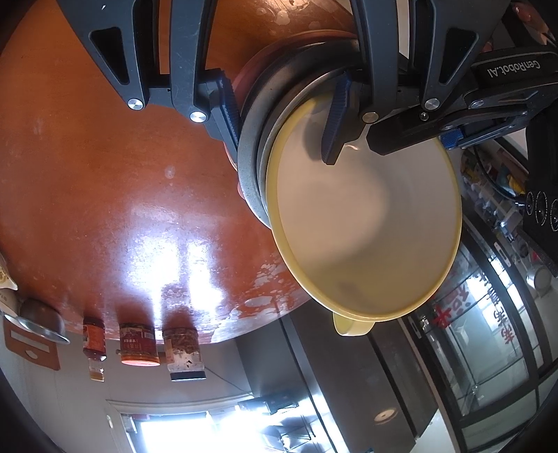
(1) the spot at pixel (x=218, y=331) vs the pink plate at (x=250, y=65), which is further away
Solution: The spot at pixel (x=218, y=331).
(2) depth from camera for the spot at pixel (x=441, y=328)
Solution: 106.5 centimeters.
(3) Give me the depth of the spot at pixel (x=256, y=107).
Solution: 9.0 centimeters.
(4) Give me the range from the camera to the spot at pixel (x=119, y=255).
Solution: 21.5 centimeters.
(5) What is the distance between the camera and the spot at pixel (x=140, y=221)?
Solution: 19.3 centimeters.
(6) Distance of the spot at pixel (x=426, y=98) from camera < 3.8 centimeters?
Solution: No.
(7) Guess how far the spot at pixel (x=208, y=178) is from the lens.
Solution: 18.9 centimeters.
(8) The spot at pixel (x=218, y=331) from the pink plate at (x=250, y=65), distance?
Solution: 62.9 centimeters.
